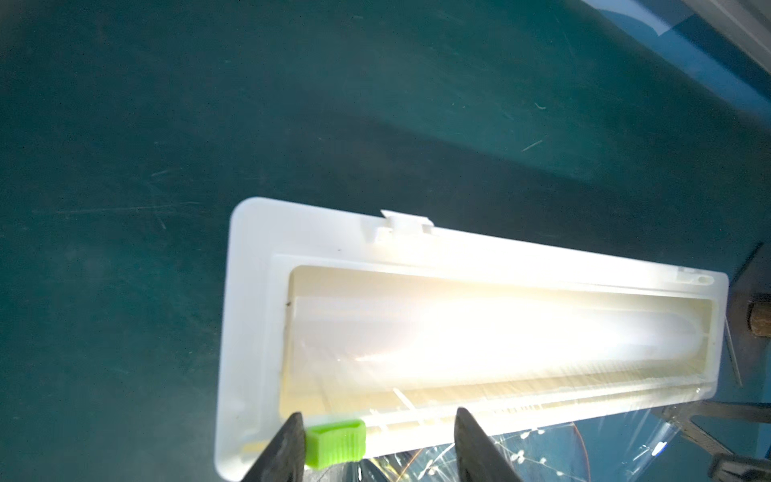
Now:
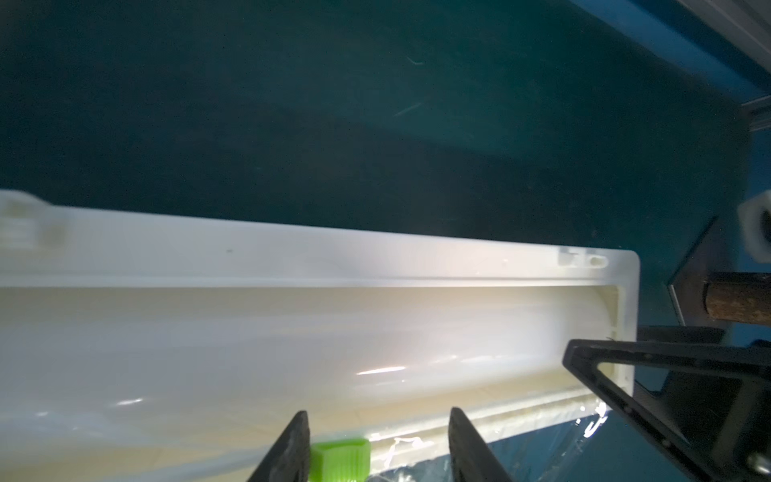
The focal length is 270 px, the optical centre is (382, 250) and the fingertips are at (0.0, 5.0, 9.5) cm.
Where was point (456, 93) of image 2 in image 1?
[567, 132]
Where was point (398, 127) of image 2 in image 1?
[524, 160]
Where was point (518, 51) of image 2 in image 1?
[613, 96]
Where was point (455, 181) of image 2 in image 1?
[561, 205]
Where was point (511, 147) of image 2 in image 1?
[603, 178]
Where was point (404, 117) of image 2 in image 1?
[529, 152]
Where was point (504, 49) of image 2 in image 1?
[604, 95]
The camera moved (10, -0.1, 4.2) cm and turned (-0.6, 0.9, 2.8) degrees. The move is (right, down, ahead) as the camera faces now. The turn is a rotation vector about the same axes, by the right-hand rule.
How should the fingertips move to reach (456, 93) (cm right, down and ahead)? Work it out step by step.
Same point in image 1: (567, 132)
Lens distortion: small
Without the rotation = (567, 132) rotated by (0.6, -0.9, -2.8) degrees = (556, 121)
Disparity in x = 556 - 456 = 100 px
Pixels from centre = 556 - 382 = 174 px
Depth = (focal length * move right - pixels from centre * move ahead) / disparity = (270 * 10 - 174 * 4.2) / 100 = (2700 - 730.8) / 100 = 1969.2 / 100 = 19.7 cm
Right of the camera ~ 5.5 cm
Down from the camera ~ -10.8 cm
From the fingertips = (right, down, depth) - fingertips = (5.5, -10.8, 19.7) - (0.0, 5.0, 9.5) = (5.5, -15.8, 10.2) cm
Is that point where the fingertips would close? no
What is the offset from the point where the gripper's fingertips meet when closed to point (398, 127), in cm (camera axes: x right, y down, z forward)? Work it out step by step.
Same point in image 1: (524, 160)
Lens distortion: small
Without the rotation = (524, 160) rotated by (0.6, -0.9, -2.8) degrees = (515, 151)
Disparity in x = 515 - 398 = 117 px
Pixels from centre = 515 - 382 = 133 px
Depth = (focal length * move right - pixels from centre * move ahead) / disparity = (270 * 10 - 133 * 4.2) / 117 = (2700 - 558.6) / 117 = 2141.4 / 117 = 18.3 cm
Right of the camera ~ 1.1 cm
Down from the camera ~ -7.8 cm
From the fingertips = (right, down, depth) - fingertips = (1.1, -7.8, 18.3) - (0.0, 5.0, 9.5) = (1.1, -12.8, 8.8) cm
Is that point where the fingertips would close? no
